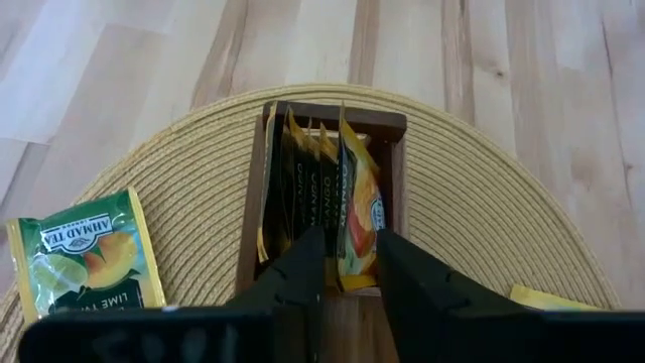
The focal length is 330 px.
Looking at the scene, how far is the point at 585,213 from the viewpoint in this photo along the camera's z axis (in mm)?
230

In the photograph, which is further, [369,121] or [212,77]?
[212,77]

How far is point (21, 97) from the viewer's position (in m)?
0.204

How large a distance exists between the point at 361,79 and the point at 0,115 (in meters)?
0.233

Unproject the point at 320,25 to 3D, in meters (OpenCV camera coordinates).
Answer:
(-0.003, -0.123, 0.252)

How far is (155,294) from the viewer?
0.174 m

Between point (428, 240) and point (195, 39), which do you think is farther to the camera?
point (195, 39)

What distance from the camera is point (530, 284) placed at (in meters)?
0.207

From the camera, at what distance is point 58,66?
214 mm

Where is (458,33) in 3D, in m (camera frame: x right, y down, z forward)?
(0.110, -0.124, 0.268)

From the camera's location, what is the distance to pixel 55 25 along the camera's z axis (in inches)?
8.76

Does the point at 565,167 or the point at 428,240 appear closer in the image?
the point at 428,240

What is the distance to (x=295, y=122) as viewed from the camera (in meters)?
0.144

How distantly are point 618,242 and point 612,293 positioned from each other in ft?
0.125

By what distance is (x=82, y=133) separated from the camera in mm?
202

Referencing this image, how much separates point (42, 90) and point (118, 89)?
0.147 feet

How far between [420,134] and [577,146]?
127 mm

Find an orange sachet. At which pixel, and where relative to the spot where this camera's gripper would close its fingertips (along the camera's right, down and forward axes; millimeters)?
[360,214], offset (4, -7, 26)
